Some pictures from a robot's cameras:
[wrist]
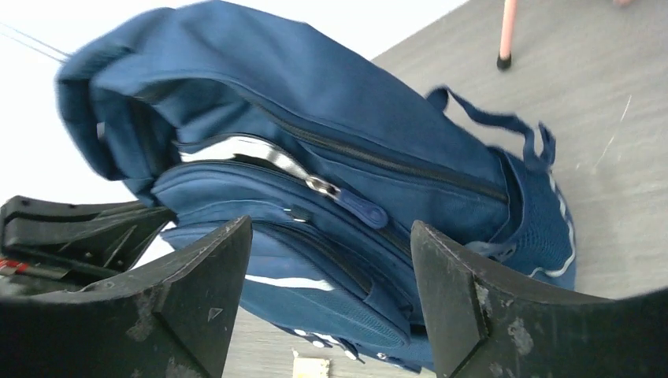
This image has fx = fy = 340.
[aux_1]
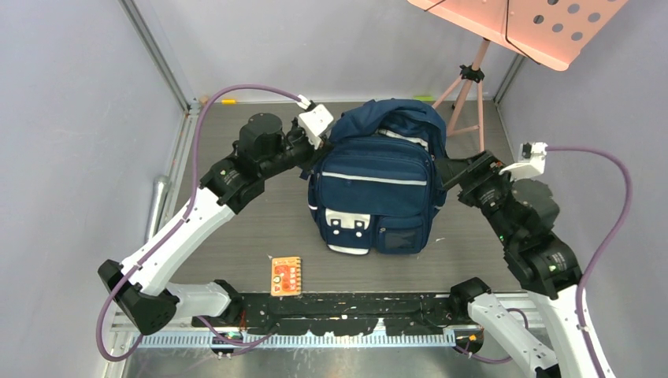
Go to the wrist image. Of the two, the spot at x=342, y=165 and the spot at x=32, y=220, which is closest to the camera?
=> the spot at x=342, y=165
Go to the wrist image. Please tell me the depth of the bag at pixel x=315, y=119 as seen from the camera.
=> 0.158m
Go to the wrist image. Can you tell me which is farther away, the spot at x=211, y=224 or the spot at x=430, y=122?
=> the spot at x=211, y=224
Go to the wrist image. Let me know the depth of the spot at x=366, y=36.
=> 0.720m
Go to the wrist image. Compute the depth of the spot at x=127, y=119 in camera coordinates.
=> 0.218m
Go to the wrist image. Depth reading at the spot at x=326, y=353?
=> 0.571m
